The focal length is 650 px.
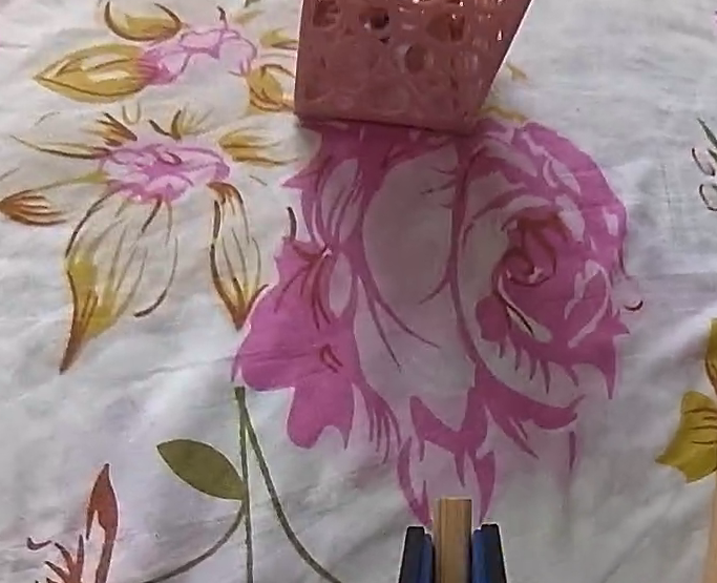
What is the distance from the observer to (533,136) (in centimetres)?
24.3

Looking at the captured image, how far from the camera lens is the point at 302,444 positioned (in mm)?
177

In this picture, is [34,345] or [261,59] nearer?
[34,345]

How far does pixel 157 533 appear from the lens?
0.523ft

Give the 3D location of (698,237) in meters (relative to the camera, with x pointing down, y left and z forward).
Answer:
(-0.025, -0.132, 0.230)

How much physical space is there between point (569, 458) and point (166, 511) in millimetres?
118

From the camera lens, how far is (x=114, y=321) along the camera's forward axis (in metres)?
0.188

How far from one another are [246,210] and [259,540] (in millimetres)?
105

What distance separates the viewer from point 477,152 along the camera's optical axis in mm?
235

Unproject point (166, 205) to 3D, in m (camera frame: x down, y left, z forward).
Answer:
(-0.030, 0.064, 0.210)

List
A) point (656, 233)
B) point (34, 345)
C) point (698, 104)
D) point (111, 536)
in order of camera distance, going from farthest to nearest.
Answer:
point (698, 104)
point (656, 233)
point (34, 345)
point (111, 536)

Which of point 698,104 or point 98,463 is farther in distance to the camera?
point 698,104

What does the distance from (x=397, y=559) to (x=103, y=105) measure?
0.189m

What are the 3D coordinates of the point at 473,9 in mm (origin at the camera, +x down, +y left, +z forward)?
(-88, -32, 185)

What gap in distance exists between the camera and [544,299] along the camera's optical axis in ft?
0.680

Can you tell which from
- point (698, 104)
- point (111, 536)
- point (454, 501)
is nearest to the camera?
point (454, 501)

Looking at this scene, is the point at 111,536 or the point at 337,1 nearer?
the point at 111,536

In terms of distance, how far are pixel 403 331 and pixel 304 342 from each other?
1.19 inches

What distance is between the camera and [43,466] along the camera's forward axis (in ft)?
0.539

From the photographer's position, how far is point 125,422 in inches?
6.83

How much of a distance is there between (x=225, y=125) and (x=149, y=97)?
3.4 centimetres

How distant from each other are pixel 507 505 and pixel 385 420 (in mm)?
43

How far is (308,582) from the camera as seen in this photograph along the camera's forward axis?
0.158 meters
